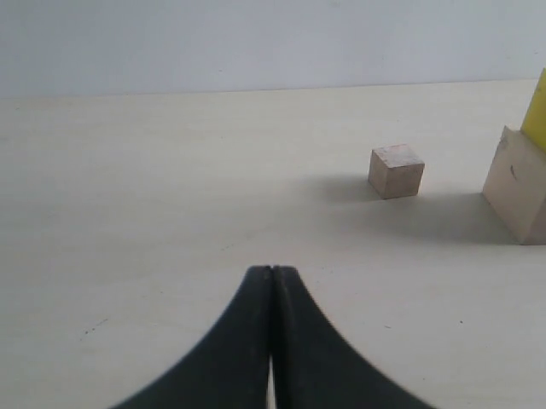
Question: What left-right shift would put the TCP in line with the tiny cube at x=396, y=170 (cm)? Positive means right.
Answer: 12.2

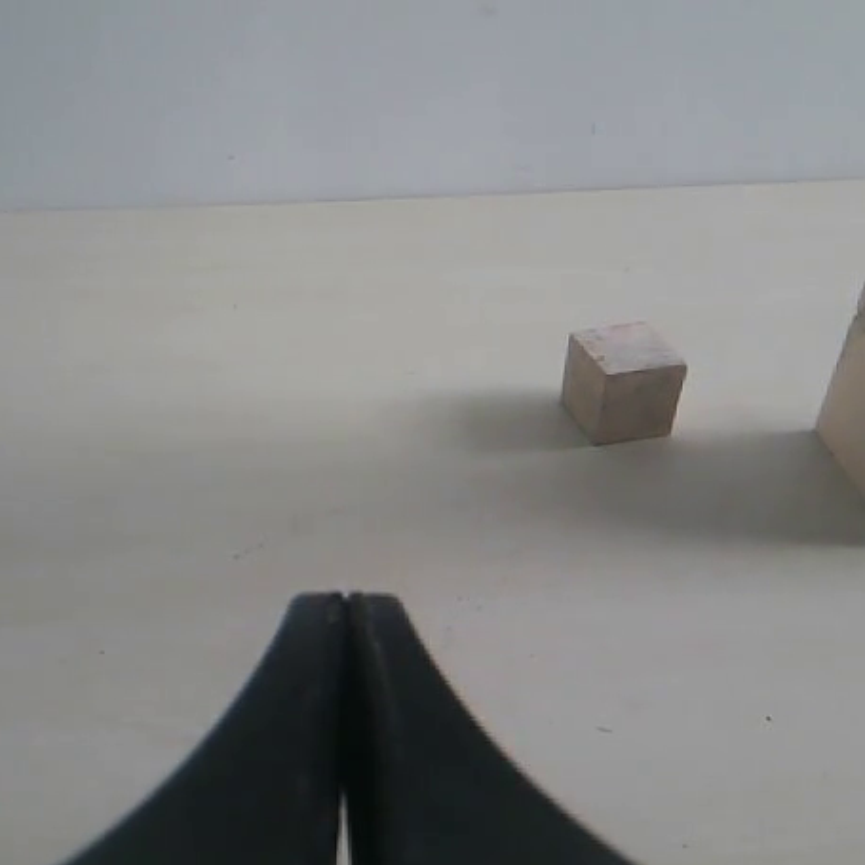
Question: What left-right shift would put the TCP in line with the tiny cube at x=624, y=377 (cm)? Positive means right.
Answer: 12.2

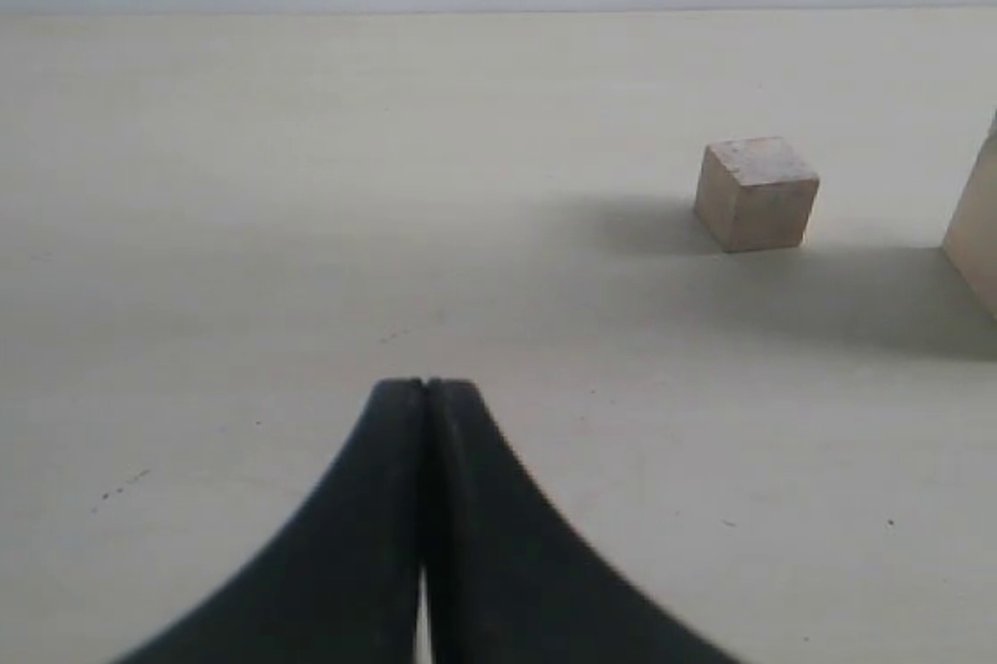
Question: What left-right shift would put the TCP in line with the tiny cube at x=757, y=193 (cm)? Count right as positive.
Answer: 15.3

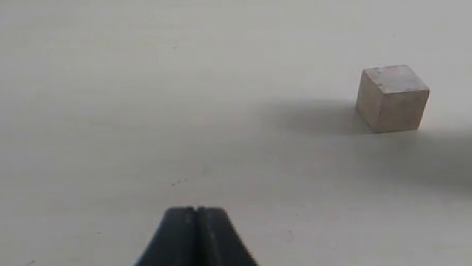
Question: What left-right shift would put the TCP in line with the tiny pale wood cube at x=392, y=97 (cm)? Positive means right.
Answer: 15.5

